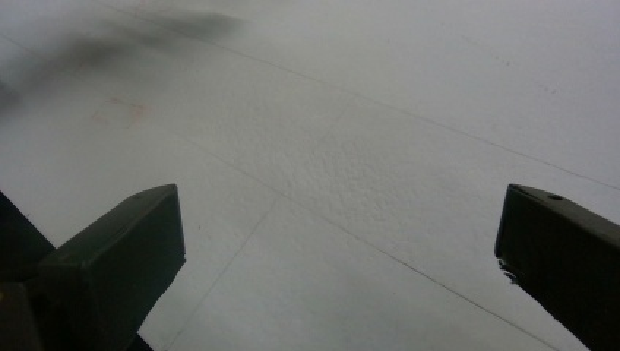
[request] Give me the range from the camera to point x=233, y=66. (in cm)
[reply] Looks like 27.0 centimeters.
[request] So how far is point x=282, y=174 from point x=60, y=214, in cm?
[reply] Roughly 16.2 centimeters in a straight line.
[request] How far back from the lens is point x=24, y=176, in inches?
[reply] It's roughly 9.8 inches from the lens.
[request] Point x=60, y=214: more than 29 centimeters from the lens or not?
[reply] no
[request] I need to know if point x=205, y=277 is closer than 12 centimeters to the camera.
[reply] no
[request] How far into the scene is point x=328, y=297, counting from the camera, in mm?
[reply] Maybe 166 millimeters.
